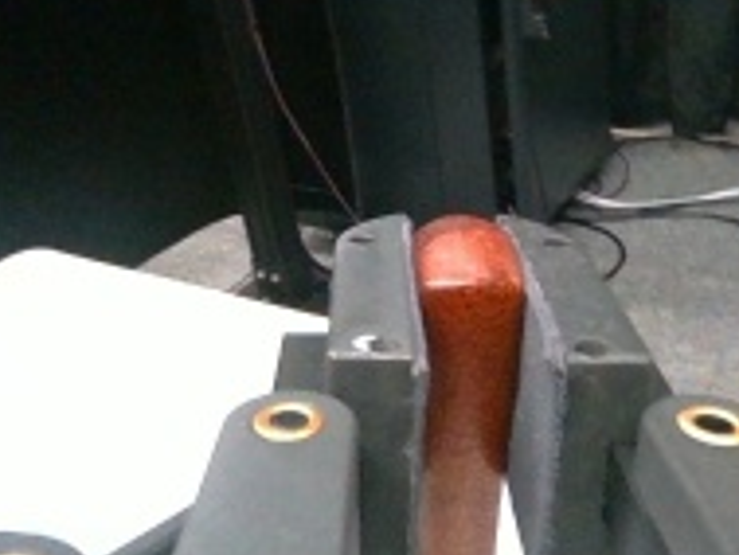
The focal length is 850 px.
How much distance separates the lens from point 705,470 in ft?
0.211

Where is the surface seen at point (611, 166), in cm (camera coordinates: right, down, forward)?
(62.3, -28.9, 217.4)

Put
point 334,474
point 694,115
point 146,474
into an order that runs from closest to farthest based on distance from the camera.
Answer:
point 334,474 < point 146,474 < point 694,115

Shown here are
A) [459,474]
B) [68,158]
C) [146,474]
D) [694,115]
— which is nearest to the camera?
[459,474]

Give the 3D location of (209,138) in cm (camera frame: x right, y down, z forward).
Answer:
(-31.5, -27.5, 166.2)

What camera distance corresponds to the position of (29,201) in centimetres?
136.0

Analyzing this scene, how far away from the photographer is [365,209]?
1712 mm

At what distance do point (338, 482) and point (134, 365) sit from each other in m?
0.437

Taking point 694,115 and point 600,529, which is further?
point 694,115

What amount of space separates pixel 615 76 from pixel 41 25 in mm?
1461

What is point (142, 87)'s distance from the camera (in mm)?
1499

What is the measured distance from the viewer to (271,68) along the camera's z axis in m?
1.593

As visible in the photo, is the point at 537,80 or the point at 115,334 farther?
the point at 537,80

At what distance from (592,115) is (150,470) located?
66.15 inches

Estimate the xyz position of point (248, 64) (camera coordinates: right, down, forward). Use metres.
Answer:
(-0.223, -0.394, 1.545)

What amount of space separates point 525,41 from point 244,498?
5.080ft

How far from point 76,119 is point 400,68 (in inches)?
22.63

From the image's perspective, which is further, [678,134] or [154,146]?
[678,134]

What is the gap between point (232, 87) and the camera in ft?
5.054

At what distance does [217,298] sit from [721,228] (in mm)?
1572

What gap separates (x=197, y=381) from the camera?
1.503 feet

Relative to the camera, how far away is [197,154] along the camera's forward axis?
5.397ft

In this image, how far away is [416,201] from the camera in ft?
5.486
